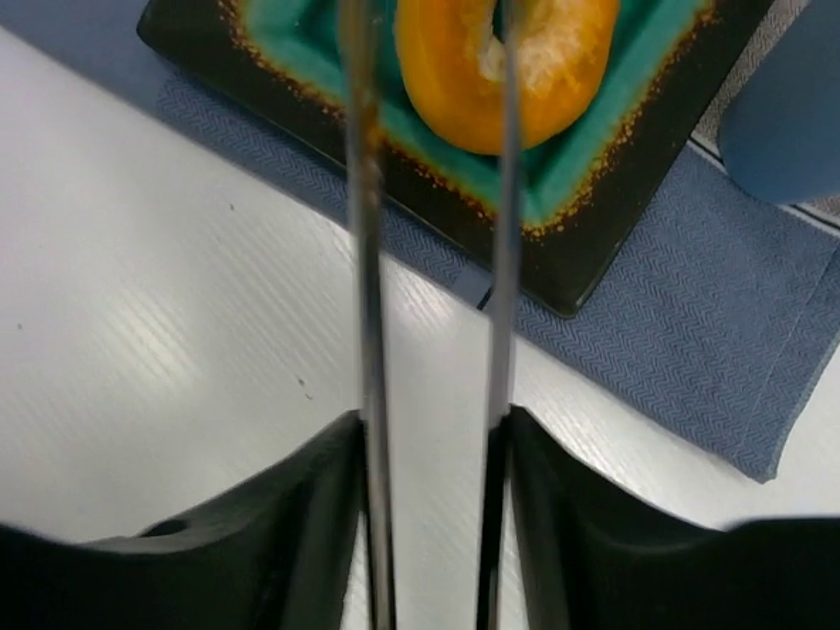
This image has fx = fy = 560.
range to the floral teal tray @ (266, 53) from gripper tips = 17 cm.
